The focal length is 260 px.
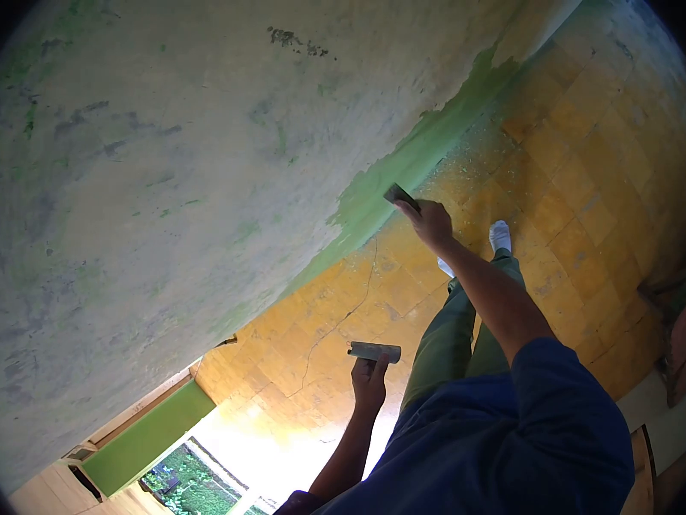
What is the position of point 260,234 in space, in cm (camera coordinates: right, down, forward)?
(-10.2, -2.9, 31.5)

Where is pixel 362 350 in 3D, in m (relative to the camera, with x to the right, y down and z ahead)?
(0.034, 0.159, 0.434)

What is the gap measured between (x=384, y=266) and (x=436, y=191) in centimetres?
45.1

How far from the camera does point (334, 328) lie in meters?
1.555

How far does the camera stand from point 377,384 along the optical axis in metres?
0.417

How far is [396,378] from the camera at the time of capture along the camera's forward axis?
146.7 centimetres

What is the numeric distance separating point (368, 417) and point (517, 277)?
739 millimetres

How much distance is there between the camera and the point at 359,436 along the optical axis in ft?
1.310

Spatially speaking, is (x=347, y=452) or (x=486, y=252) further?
(x=486, y=252)

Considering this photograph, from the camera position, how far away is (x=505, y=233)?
960mm

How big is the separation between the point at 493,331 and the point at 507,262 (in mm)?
687

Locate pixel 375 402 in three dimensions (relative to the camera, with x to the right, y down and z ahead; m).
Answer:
(0.058, 0.255, 0.413)

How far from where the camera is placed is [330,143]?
27.1cm

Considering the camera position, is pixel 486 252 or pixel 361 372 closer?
pixel 361 372

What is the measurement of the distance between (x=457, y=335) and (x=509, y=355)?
18.93 inches

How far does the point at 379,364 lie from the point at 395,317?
3.108 ft

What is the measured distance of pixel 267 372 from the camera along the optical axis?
2002 mm

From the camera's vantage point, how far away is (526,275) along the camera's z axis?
0.993 metres

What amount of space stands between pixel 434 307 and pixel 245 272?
1076 mm

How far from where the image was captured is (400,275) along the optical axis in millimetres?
1278
